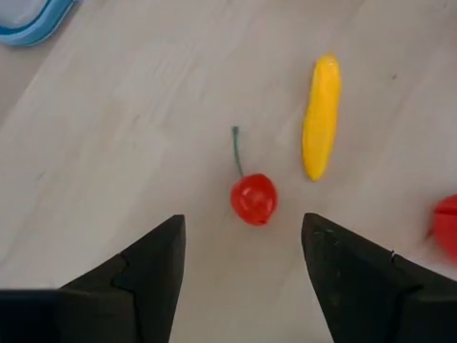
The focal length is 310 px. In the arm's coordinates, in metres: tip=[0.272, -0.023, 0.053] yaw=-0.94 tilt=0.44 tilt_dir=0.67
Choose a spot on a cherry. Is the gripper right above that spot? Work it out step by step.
Cherry: at (253, 198)
Going straight down, the gripper lands at: (230, 220)
Error right in the picture ≈ 0.010 m
Error up in the picture ≈ 0.011 m
Picture right, in the arm's axes = (cos(yaw), sin(yaw)) = (cos(-0.94), sin(-0.94)) = (0.590, -0.808)
Picture up, in the arm's axes = (-sin(yaw), cos(yaw)) = (0.808, 0.590)
Move = error right * picture right + error up * picture up = 0.010 * (0.590, -0.808) + 0.011 * (0.808, 0.590) = (0.015, -0.002) m
Goal = tip + move = (0.272, -0.023) + (0.015, -0.002) = (0.287, -0.025) m
Distance to move = sqrt(0.015^2 + (-0.002)^2) = 0.015 m
Lined up (within 0.02 m)? 0.015 < 0.02, so yes
